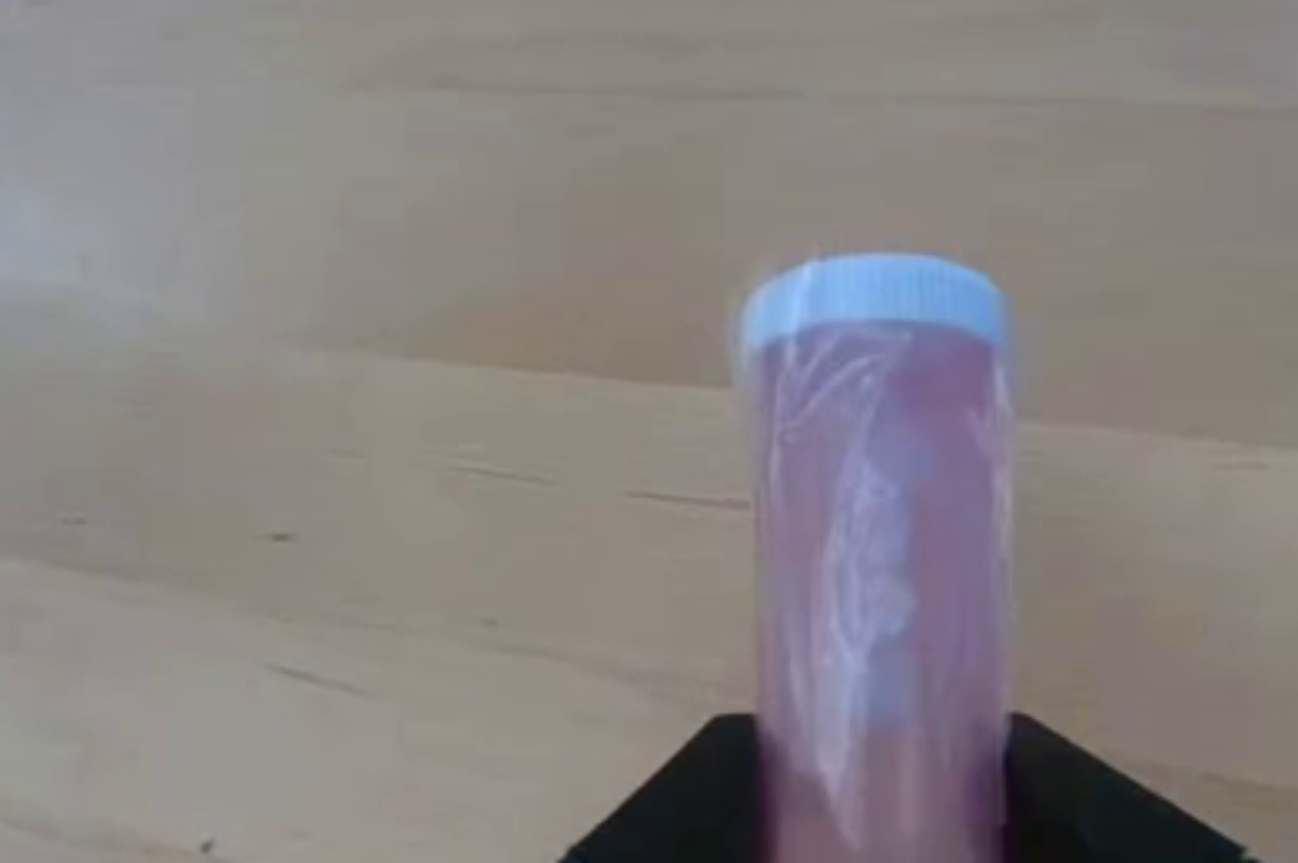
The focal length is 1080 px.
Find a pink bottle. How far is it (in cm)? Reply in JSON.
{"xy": [878, 373], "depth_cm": 9.7}
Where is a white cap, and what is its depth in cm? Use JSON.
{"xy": [878, 287], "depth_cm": 9.8}
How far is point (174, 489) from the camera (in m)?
0.201
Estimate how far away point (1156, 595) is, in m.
0.153
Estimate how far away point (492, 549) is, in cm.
18.3
